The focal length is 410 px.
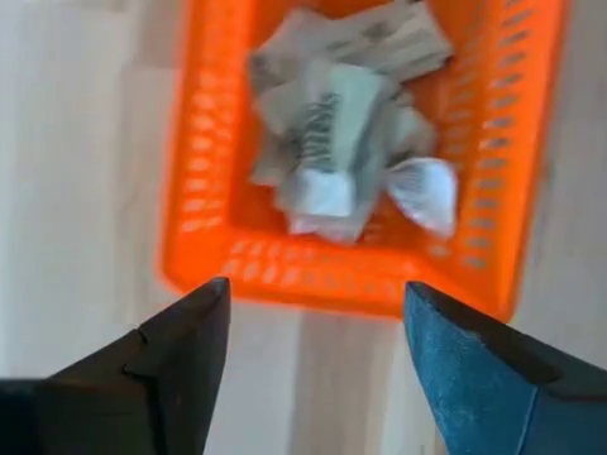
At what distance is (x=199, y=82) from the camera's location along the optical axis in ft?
0.418

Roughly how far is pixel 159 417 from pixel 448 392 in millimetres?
58

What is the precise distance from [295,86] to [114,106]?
81mm

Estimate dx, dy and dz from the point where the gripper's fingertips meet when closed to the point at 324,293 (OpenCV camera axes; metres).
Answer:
(0.001, 0.001, 0.024)

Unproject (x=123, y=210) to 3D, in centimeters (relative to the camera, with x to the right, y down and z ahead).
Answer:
(-8.1, -0.8, 17.9)

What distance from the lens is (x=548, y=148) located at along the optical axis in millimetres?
187

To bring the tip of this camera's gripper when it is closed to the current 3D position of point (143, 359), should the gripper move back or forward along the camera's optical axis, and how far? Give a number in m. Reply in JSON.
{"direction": "back", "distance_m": 0.047}

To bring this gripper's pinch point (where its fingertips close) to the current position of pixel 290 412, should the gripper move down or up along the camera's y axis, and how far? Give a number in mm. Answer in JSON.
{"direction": "down", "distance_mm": 67}

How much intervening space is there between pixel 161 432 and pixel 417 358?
6.3 cm

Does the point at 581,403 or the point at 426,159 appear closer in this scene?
the point at 581,403

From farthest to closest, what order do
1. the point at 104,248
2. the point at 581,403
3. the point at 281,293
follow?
the point at 104,248
the point at 281,293
the point at 581,403

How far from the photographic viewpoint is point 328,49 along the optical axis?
0.164 m

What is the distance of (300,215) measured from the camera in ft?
0.550

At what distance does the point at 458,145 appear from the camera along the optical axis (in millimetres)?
167

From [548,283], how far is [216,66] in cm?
17.2

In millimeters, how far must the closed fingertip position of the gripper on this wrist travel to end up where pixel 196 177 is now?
62

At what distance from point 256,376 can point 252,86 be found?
0.129 m

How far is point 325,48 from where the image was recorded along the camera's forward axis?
16.4cm

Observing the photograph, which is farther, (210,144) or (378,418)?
(378,418)

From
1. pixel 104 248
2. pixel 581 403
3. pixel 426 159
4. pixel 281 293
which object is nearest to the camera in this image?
pixel 581 403

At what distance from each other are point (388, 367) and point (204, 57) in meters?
0.152

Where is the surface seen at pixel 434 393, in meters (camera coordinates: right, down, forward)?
(0.029, 0.037, 0.091)

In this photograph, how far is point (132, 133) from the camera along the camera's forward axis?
17.7 centimetres

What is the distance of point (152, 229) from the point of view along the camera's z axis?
0.593 feet

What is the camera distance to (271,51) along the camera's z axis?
169mm

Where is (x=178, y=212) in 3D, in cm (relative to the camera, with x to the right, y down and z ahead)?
(-3.9, -0.5, 12.6)
